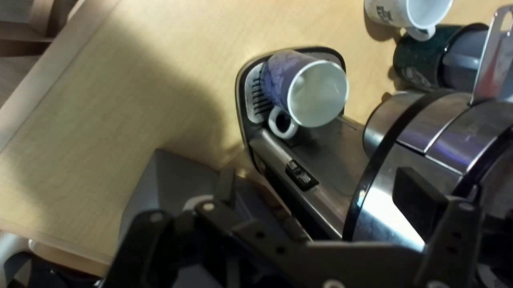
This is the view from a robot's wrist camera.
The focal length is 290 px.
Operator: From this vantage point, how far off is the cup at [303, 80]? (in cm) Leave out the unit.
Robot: 33.2
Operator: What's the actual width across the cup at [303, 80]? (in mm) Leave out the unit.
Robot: 100
